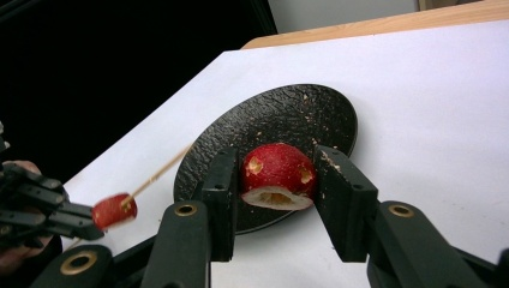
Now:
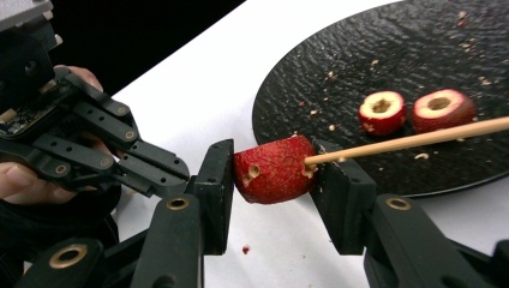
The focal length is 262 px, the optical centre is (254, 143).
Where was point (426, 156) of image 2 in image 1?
hidden
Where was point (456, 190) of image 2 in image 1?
[285, 217]
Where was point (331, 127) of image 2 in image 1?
hidden
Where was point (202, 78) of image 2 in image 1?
[143, 158]
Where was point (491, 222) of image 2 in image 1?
[315, 234]
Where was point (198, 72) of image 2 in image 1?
[140, 153]
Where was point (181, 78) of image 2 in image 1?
[126, 160]
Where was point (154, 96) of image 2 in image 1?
[101, 179]
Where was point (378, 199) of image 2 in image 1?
on the gripper
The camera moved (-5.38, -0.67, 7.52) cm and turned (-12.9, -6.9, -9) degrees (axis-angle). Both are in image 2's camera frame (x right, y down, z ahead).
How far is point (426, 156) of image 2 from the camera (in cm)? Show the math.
Match in image 1: hidden, so can't triangulate
Depth: about 14.6 cm
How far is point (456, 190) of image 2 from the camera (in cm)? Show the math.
Match in image 1: (285, 217)
Lens distortion: small
Corrected for the turn = (285, 217) rotated by (12.9, 6.9, 9) degrees = (308, 163)
Shift in x = 308 - 456 = -148 px
Pixels from centre = 308 - 254 = 54 px
Depth = (focal length * move right - pixels from centre * move ahead) / shift = (262 * (-5.38) - 54 * 7.52) / (-148) = (-1409.56 - 406.08) / (-148) = -1815.64 / (-148) = 12.3 cm
